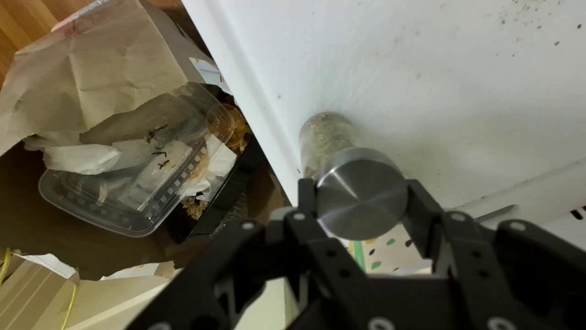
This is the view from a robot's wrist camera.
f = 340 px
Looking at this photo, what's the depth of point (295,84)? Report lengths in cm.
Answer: 23.3 cm
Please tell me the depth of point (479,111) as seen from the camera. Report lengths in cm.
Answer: 25.1 cm
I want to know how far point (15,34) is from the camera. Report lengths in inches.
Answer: 44.5 in
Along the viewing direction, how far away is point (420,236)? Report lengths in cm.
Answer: 14.1 cm
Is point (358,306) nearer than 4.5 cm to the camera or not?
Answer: no
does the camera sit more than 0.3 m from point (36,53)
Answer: yes
